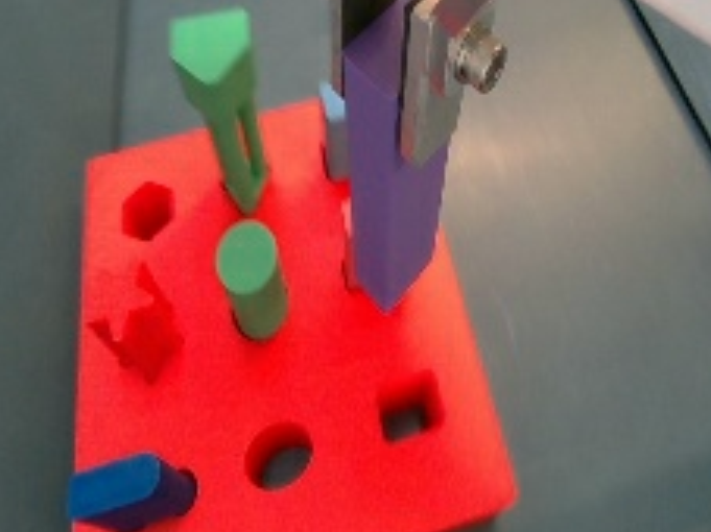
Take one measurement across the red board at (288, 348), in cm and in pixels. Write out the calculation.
Real span ≈ 22.7 cm
Edge pixels: (79, 402), (461, 304)
Apparent span = √((461 - 79)² + (402 - 304)²) = 394 px
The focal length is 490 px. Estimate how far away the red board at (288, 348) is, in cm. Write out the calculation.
Distance = focal length × real span / apparent span = 490 × 22.7 / 394 = 28.2 cm
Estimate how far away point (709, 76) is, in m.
0.42
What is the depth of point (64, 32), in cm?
40.6
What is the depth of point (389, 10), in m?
0.15
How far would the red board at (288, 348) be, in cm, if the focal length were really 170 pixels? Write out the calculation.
Distance = focal length × real span / apparent span = 170 × 22.7 / 394 = 9.8 cm
